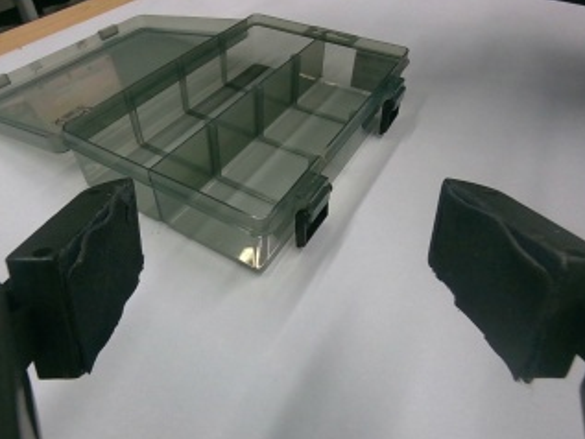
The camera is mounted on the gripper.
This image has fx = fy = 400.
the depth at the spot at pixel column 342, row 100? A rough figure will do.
Estimated at 31 cm.
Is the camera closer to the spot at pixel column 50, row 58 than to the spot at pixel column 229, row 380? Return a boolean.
false
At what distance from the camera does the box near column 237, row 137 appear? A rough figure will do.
About 25 cm.
